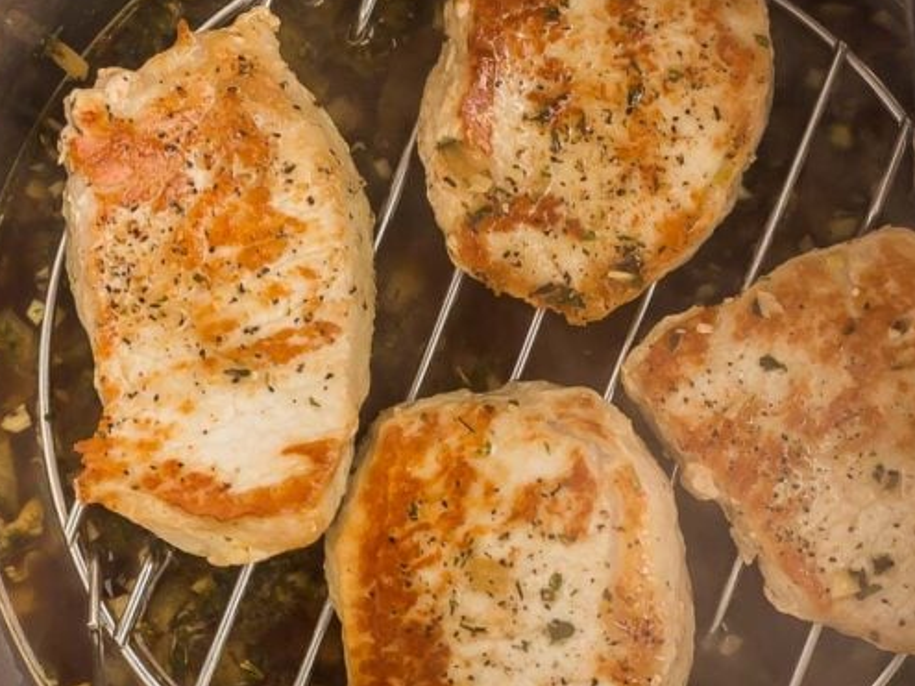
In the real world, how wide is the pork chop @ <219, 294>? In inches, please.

It's about 2.2 inches across.

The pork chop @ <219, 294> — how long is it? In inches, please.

I'd guess 4.0 inches.

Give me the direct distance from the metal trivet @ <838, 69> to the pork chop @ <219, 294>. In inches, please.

Approximately 5.2 inches.

